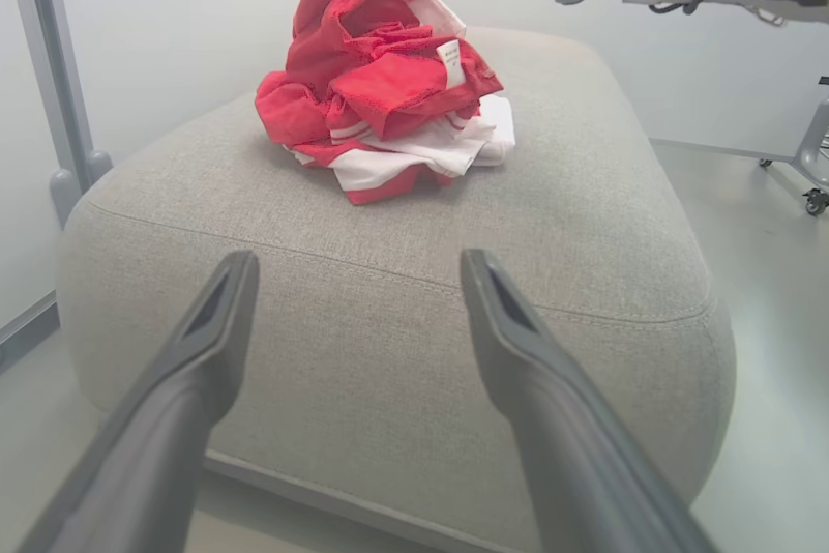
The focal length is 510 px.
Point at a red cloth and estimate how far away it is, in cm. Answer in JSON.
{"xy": [363, 75], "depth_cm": 38.5}
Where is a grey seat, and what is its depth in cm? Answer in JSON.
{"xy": [363, 430], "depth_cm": 38.5}
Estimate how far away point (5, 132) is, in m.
0.621
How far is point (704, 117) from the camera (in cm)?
136.0
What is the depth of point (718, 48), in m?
1.274
